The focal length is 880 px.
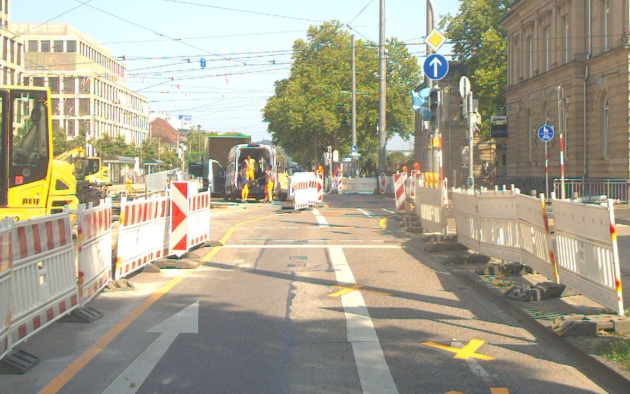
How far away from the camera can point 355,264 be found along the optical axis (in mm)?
13802

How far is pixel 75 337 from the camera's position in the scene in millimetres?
7749

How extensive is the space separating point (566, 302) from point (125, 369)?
4769 millimetres

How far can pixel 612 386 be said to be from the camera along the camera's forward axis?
6304 mm

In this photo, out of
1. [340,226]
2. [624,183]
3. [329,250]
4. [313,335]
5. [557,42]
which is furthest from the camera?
[557,42]

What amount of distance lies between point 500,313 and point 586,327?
67.4 inches

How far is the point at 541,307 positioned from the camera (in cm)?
884

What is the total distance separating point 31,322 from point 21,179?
545 cm

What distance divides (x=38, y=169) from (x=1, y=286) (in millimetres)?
6271

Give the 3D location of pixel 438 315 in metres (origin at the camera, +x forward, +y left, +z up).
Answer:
(9.06, -1.27, -1.16)

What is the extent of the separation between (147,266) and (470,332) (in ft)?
20.4

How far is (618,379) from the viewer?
6.31 m

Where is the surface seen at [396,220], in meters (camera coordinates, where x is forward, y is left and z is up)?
(24.07, -2.22, -0.61)

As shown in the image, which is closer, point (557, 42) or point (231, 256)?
point (231, 256)

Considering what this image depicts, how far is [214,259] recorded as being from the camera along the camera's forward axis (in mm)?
14515

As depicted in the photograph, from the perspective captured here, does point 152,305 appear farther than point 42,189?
No

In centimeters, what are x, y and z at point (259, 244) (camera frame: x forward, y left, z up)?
(1724, 108, -88)

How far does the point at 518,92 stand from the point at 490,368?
1758 inches

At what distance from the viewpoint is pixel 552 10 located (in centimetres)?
4289

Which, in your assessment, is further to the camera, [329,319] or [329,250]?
[329,250]

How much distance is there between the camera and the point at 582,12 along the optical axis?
129 feet

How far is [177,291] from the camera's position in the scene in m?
10.7

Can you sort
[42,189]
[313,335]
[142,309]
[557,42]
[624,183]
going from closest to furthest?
[313,335] → [142,309] → [42,189] → [624,183] → [557,42]
